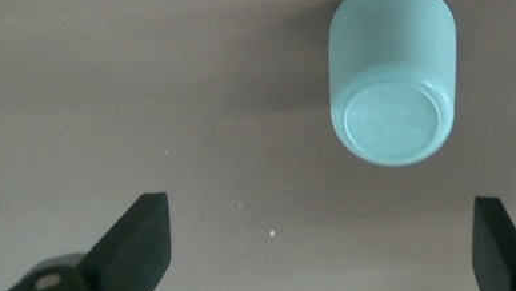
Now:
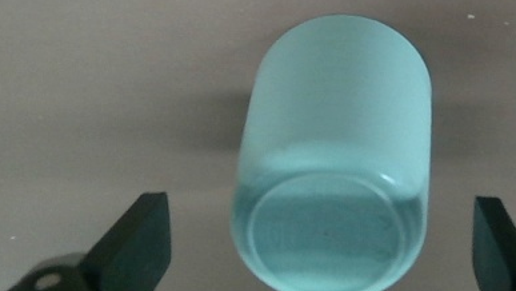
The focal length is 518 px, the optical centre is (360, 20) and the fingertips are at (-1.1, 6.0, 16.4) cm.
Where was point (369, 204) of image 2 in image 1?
[418, 100]
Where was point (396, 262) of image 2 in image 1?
[436, 136]
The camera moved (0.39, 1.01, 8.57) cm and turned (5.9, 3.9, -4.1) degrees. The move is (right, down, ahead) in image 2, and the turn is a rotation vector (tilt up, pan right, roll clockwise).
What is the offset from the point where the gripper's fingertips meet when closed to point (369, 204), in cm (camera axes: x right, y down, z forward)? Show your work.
Same point in image 1: (418, 100)
Lens distortion: small
Corrected for the turn = (418, 100) rotated by (-5.9, -3.9, 4.1) degrees = (376, 158)
Shift in y = 158 - 204 = -46 px
Pixels from centre = 158 - 20 = 138 px
Depth = (focal length * move down - pixels from centre * move ahead) / shift = (518 * 1.01 - 138 * 8.57) / (-46) = (523.18 - 1182.66) / (-46) = -659.48 / (-46) = 14.3 cm
Right of the camera = (x - centre x) * depth / focal length = (369 - 360) * 14.3 / 518 = 0.2 cm
Down from the camera = (y - centre y) * depth / focal length = (204 - 20) * 14.3 / 518 = 5.1 cm
Offset = (right, down, depth) - fingertips = (0.2, 5.1, 14.3) - (-1.1, 6.0, 16.4) = (1.3, -0.9, -2.1) cm
Would the fingertips close on that exact spot? maybe
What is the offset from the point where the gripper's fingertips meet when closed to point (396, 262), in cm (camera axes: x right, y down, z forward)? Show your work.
Same point in image 1: (436, 136)
Lens distortion: small
Corrected for the turn = (436, 136) rotated by (-5.9, -3.9, 4.1) degrees = (391, 197)
Shift in y = 197 - 262 = -65 px
Pixels from centre = 197 - 20 = 177 px
Depth = (focal length * move down - pixels from centre * move ahead) / shift = (518 * 1.01 - 177 * 8.57) / (-65) = (523.18 - 1516.89) / (-65) = -993.71 / (-65) = 15.3 cm
Right of the camera = (x - centre x) * depth / focal length = (396 - 360) * 15.3 / 518 = 1.1 cm
Down from the camera = (y - centre y) * depth / focal length = (262 - 20) * 15.3 / 518 = 7.1 cm
Offset = (right, down, depth) - fingertips = (1.1, 7.1, 15.3) - (-1.1, 6.0, 16.4) = (2.2, 1.1, -1.1) cm
Would the fingertips close on that exact spot? maybe
